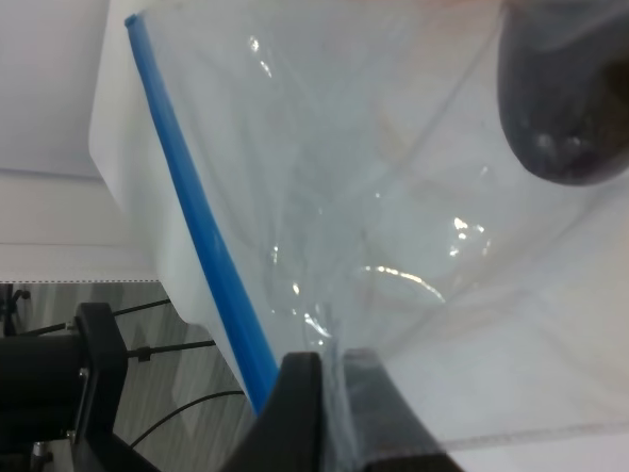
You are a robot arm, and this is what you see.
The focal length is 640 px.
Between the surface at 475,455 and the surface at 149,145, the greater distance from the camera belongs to the surface at 149,145.
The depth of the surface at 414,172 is 334 mm.
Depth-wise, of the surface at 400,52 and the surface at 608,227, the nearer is the surface at 608,227.
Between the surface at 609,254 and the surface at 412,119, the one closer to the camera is the surface at 609,254.
